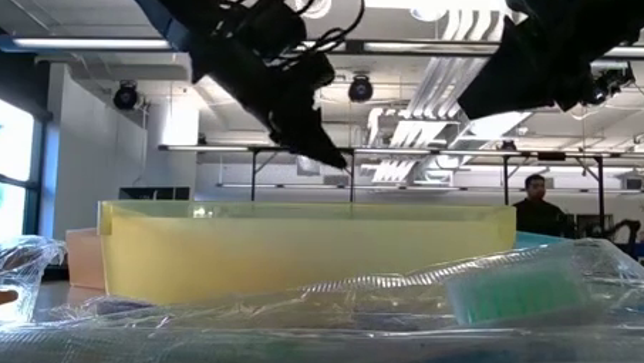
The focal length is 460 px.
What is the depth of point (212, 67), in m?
0.547
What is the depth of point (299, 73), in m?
0.545
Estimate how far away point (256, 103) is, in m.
0.549
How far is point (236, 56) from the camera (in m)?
0.541
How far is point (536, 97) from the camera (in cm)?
42.1
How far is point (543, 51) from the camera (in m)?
0.358
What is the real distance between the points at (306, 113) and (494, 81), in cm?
22.1
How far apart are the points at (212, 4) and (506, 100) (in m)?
0.337
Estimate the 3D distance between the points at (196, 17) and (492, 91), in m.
0.330
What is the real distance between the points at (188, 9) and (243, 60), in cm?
7.8
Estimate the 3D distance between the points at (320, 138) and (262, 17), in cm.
16.4
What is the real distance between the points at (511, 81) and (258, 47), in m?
0.319
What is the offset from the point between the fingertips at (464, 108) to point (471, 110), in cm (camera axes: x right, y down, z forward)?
1.0, -0.1, 1.0
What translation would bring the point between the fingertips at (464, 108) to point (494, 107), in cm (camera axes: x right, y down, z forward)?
2.8, -0.1, 0.1
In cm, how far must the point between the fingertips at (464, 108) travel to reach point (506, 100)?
4.0
